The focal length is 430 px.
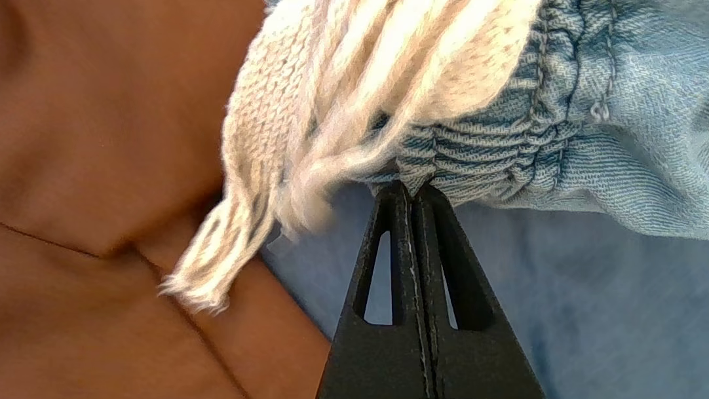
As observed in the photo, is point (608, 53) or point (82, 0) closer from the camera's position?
point (608, 53)

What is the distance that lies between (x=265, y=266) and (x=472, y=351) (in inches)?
4.31

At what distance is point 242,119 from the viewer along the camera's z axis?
0.413 ft

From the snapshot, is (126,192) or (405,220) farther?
(126,192)

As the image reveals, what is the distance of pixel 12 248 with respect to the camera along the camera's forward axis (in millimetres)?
150

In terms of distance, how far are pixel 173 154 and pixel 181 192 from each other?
0.61 inches

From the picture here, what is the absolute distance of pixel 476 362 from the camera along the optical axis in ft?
0.24

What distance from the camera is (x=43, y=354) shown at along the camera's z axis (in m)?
0.15

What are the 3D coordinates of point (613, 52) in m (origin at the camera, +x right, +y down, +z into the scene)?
(0.063, -0.036, 0.101)

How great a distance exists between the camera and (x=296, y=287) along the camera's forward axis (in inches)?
6.59

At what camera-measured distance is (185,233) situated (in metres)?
0.17

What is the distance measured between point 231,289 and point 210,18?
0.365ft

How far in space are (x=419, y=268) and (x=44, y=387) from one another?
138 millimetres

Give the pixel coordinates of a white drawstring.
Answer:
(318, 132)

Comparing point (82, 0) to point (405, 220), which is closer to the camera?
point (405, 220)

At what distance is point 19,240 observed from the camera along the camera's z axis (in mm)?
152

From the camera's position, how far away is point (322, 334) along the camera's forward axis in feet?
0.55

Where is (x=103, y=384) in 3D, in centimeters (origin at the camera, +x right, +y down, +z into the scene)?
(-8.7, 6.4, 14.9)
